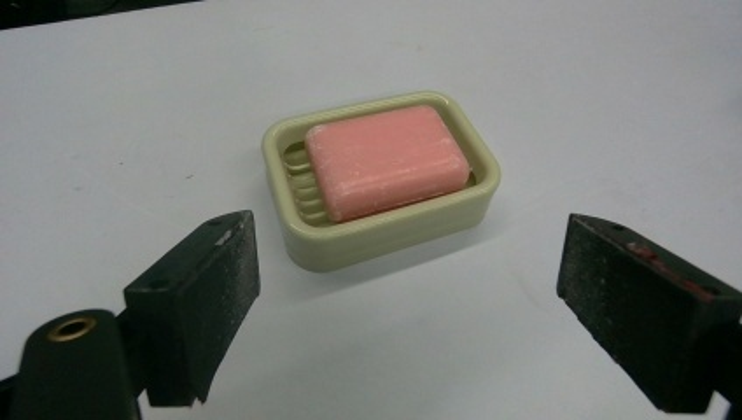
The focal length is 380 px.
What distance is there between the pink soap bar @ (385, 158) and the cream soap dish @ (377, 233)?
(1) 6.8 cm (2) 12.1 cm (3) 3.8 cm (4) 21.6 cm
(3) 3.8 cm
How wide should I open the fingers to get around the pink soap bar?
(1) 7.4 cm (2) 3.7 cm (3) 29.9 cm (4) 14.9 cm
(1) 7.4 cm
